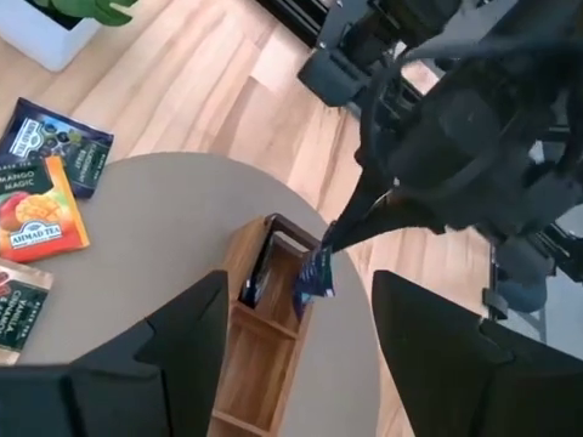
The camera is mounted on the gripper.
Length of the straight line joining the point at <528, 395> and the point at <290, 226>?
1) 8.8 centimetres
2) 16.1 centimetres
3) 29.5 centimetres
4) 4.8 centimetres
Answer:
3) 29.5 centimetres
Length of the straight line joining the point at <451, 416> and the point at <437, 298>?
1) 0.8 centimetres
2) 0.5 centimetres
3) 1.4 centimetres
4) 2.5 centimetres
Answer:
4) 2.5 centimetres
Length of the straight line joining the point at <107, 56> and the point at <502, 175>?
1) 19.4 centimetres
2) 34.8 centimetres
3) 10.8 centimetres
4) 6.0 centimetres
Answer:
2) 34.8 centimetres
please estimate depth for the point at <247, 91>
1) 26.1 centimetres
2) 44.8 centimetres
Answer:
2) 44.8 centimetres
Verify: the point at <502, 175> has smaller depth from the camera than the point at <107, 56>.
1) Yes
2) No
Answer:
1) Yes
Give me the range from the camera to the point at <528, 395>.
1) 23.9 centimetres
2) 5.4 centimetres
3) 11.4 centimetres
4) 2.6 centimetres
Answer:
2) 5.4 centimetres
